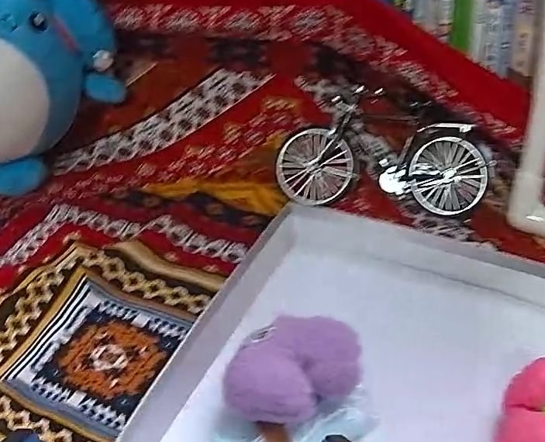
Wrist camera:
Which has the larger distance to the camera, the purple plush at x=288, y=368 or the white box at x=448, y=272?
The white box, by depth.
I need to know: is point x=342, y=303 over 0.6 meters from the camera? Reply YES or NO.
NO
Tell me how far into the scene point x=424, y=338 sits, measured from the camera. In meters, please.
0.349 meters from the camera.
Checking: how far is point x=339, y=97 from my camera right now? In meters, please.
The camera is 0.474 meters from point x=339, y=97.
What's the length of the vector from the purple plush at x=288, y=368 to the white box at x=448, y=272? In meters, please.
roughly 0.160 meters
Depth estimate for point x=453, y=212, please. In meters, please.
It's roughly 0.451 meters from the lens.
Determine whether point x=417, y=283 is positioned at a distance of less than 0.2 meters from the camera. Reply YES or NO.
NO
